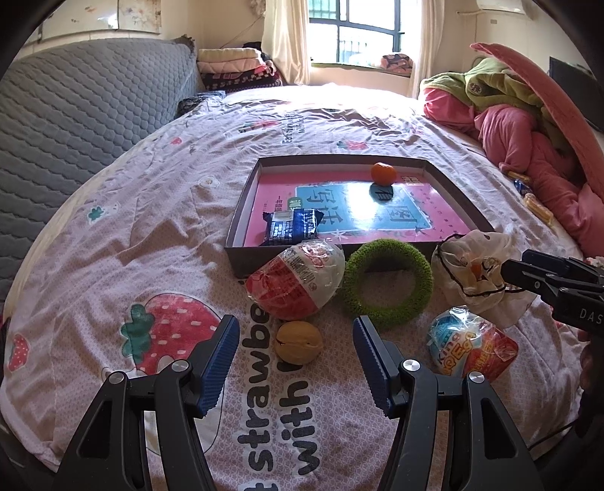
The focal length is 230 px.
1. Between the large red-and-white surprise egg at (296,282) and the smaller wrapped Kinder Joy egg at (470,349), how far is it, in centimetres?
13.3 cm
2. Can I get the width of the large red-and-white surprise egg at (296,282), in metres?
0.050 m
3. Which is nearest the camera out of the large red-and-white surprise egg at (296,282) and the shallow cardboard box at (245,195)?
the large red-and-white surprise egg
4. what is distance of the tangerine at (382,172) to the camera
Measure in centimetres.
32.2 cm
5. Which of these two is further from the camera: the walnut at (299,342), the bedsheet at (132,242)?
the bedsheet
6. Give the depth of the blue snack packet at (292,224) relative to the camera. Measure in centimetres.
22.9 cm
